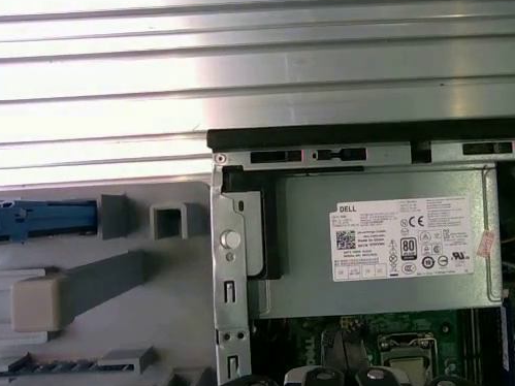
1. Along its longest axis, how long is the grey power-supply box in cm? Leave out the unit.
11.3
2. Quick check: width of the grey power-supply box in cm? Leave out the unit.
7.7
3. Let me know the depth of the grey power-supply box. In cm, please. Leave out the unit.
22.2
